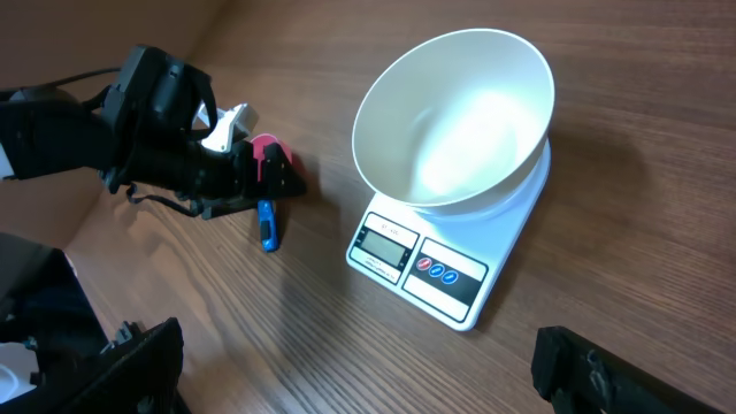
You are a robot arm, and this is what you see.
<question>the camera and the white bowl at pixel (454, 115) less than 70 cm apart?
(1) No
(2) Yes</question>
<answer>(2) Yes</answer>
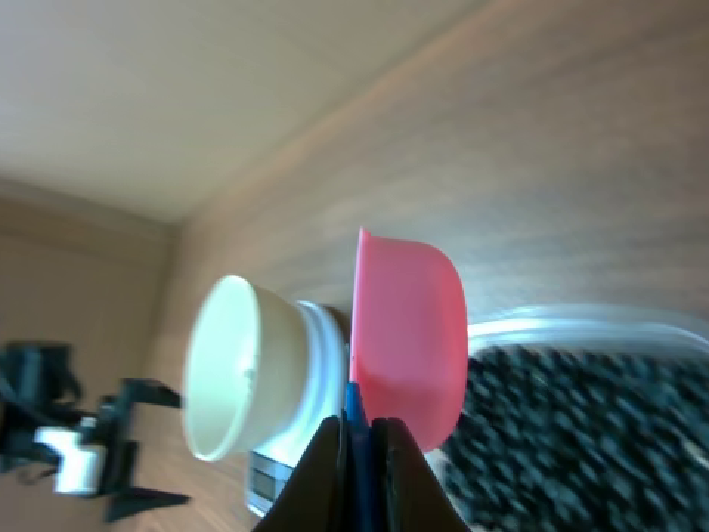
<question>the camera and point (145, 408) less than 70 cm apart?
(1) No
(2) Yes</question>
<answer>(1) No</answer>
